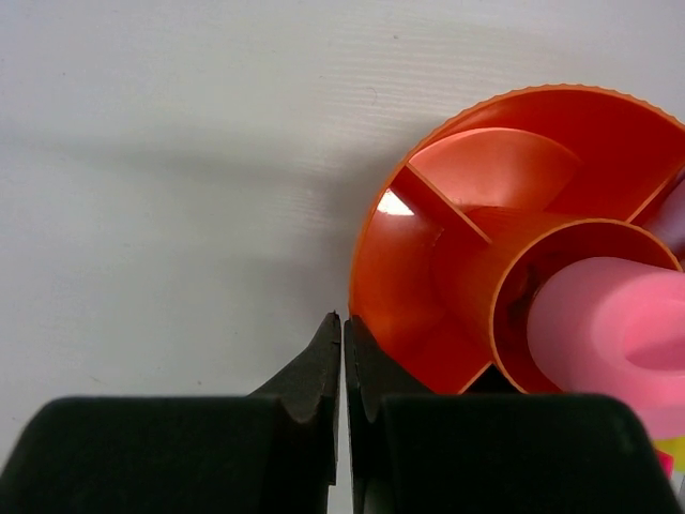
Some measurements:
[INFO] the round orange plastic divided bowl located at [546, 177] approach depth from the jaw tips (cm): 7.1
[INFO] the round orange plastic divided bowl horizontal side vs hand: right
